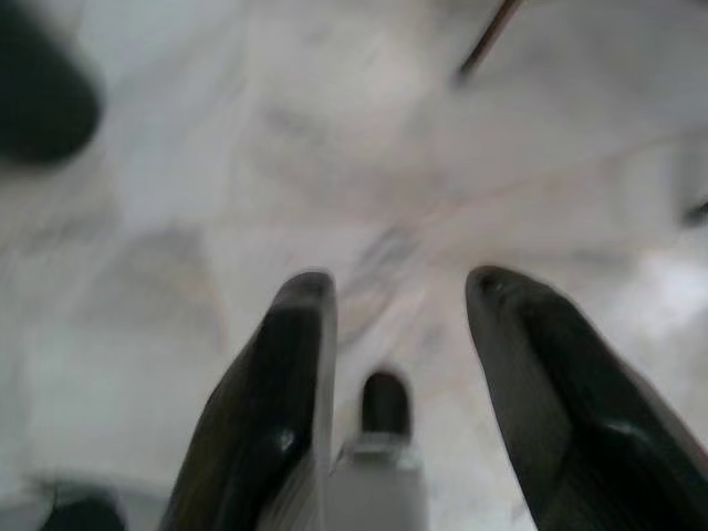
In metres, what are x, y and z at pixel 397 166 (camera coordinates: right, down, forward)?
(0.075, -0.158, 0.763)

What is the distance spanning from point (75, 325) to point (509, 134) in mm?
814

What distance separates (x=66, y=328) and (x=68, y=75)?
41.9cm

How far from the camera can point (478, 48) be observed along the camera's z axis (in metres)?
0.76

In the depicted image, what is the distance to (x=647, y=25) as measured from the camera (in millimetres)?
823

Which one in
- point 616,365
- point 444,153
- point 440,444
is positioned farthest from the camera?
point 444,153

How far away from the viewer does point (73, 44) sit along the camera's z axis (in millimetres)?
839

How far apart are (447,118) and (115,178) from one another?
59.7 centimetres

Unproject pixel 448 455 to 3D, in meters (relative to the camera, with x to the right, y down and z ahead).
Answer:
(0.136, 0.277, 0.638)

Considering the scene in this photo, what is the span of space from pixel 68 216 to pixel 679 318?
1.02 metres

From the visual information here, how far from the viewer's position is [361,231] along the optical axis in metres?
0.72

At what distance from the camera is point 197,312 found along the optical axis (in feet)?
2.33

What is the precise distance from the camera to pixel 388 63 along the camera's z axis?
805 mm

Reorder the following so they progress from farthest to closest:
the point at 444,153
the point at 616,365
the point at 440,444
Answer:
the point at 444,153
the point at 440,444
the point at 616,365

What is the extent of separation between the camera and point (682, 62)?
816 millimetres

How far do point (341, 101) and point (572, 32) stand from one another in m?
0.44

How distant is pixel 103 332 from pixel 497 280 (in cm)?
80.2

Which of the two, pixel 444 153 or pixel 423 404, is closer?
pixel 423 404

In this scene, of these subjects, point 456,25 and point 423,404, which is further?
point 456,25

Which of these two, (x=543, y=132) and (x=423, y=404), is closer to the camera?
(x=423, y=404)

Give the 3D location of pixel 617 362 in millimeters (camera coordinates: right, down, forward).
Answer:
(38, 15, 64)

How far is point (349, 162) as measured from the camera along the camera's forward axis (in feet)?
2.51

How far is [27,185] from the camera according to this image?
81.9cm
